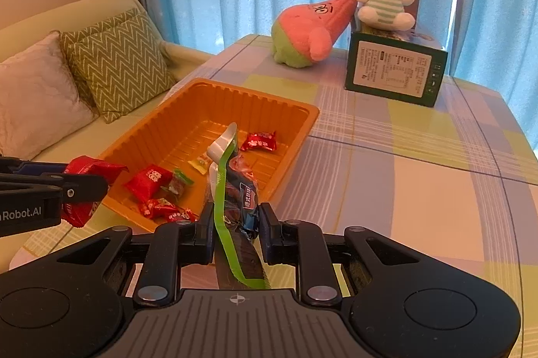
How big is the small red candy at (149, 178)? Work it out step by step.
Actual size: about 5.1 cm
Opposite edges: (133, 194), (162, 167)
Apparent size = sqrt((162 - 133)^2 + (194 - 167)^2) = 40 px
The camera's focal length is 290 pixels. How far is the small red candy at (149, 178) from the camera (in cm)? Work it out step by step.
Depth = focal length * actual size / apparent size = 290 * 5.1 / 40 = 37.0 cm
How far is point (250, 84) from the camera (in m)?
0.591
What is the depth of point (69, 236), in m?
0.315
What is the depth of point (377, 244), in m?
0.079
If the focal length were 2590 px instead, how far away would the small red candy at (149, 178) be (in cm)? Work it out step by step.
Depth = focal length * actual size / apparent size = 2590 * 5.1 / 40 = 330.2 cm
